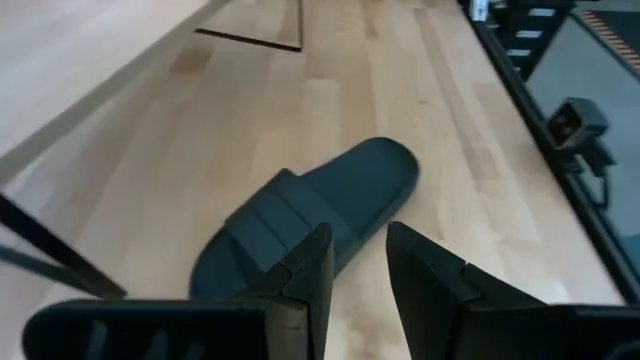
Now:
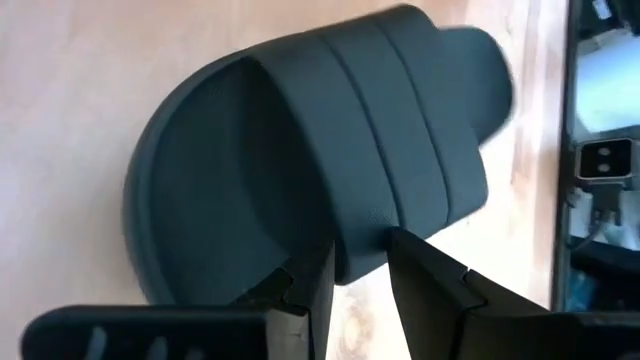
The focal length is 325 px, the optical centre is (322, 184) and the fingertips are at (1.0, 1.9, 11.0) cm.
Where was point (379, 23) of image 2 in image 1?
[271, 187]
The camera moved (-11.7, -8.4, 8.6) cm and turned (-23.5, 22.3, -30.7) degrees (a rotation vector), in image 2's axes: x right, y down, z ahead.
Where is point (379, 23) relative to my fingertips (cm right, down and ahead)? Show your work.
In image 1: (271, 187)
Lens distortion: small
With the camera's turn undone = (271, 187) rotated by (23.5, -22.3, 30.7) degrees = (165, -35)
Shift in x = 165 - 379 = -214 px
Pixels from centre = 165 - 322 = -157 px
Depth = (focal length × move right - pixels from centre × move ahead) / shift = (325 × (-11.7) - (-157) × 8.6) / (-214) = (-3802.5 - (-1350.2)) / (-214) = -2452.3 / (-214) = 11.5 cm
Right of the camera = (x - centre x) × depth / focal length = (379 - 322) × 11.5 / 325 = 2.0 cm
Down from the camera = (y - centre y) × depth / focal length = (23 - 184) × 11.5 / 325 = -5.7 cm
From the fingertips = (right, down, depth) - fingertips = (2.0, -5.7, 11.5) - (1.0, 1.9, 11.0) = (1.0, -7.6, 0.5) cm
Would the fingertips close on that exact spot? no
